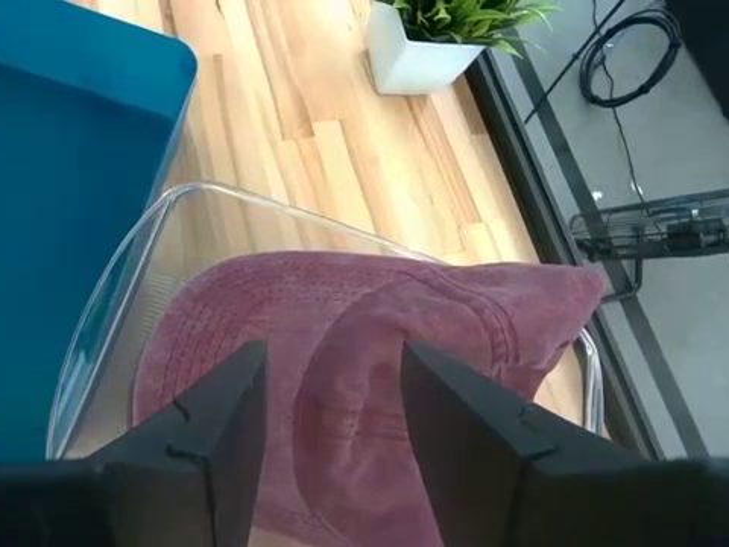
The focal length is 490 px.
Operator: If this photo were converted to a disparity image with closer points shown lighter, which would be lighter, the small potted plant near x=430, y=35 or the maroon hat near x=336, y=306?
Robot: the maroon hat
Operator: A helper must lay a rope straight from the camera to one object. Which requires the longest rope, the small potted plant near x=430, y=35 or the maroon hat near x=336, y=306?
Robot: the small potted plant
Operator: Using top-left origin pixel coordinates, which of the maroon hat near x=336, y=306 or the small potted plant near x=430, y=35 has the maximum vertical coordinate?
Robot: the maroon hat
